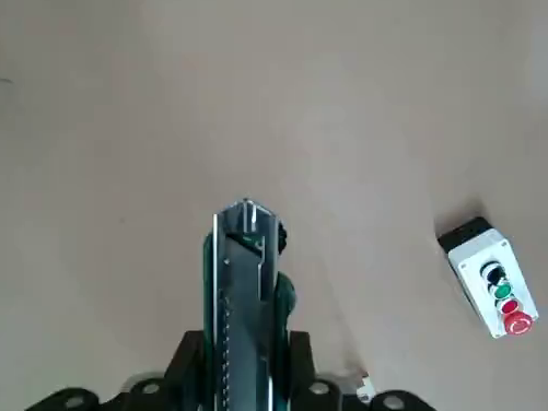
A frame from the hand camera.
[request] The knife located at (244, 297) vs the spot at pixel (31, 48): is the first one nearer the camera?
[reply] yes
[request] Has the spot at pixel (353, 298) got more than 1m of space between it and the camera?
[reply] no
[request] How far back from the lens is the spot at pixel (345, 50) (m)?
[reply] about 0.479m
